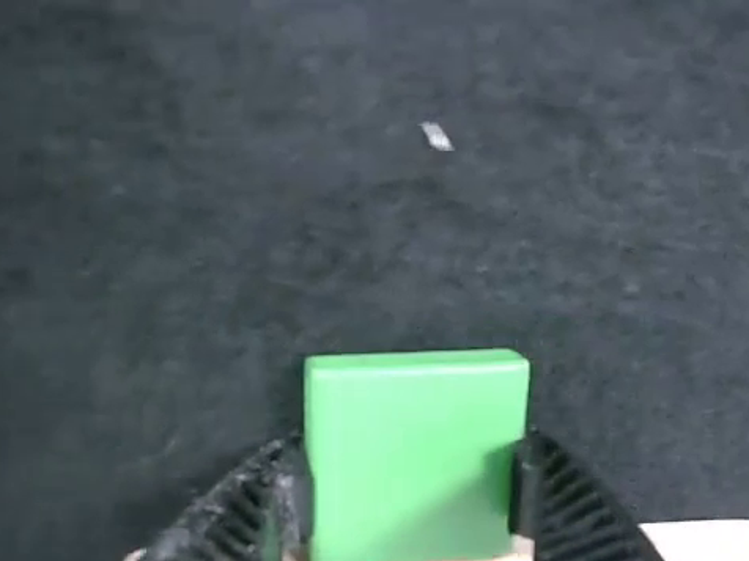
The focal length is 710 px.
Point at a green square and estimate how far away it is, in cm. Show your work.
Pixel: (413, 440)
Edges: (309, 464), (511, 457)
Apparent span = √((511 − 309)² + (464 − 457)²) = 202 px
True span ≈ 3.4 cm
Distance = focal length × true span ÷ apparent span = 710 × 3.4 ÷ 202 = 12.0 cm
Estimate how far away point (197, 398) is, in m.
0.118
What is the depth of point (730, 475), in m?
0.146
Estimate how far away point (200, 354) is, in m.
0.116
